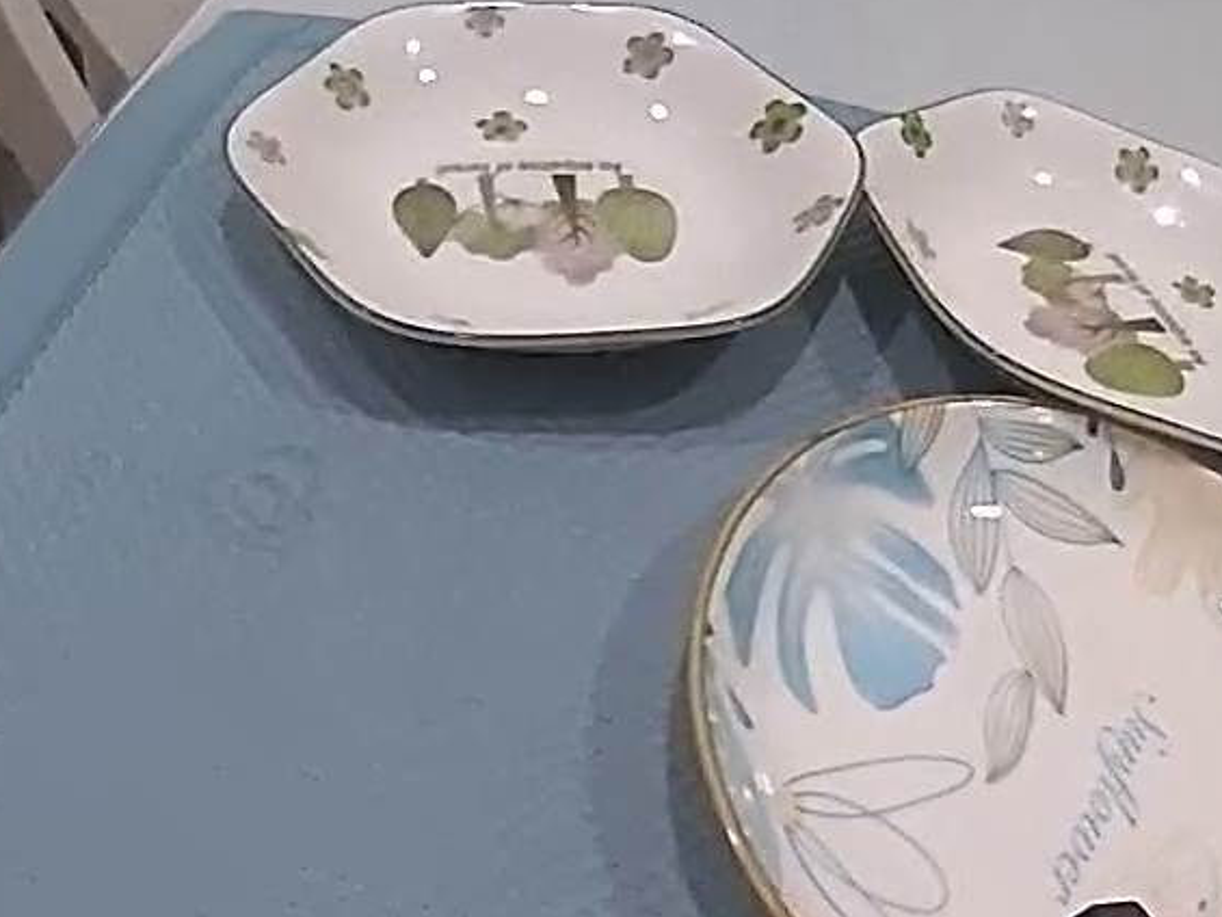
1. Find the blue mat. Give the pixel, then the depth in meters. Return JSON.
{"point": [273, 773], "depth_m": 0.287}
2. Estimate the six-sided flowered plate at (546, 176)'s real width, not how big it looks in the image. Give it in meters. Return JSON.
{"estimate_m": 0.193}
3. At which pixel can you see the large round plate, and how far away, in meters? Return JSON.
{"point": [1060, 732], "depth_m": 0.299}
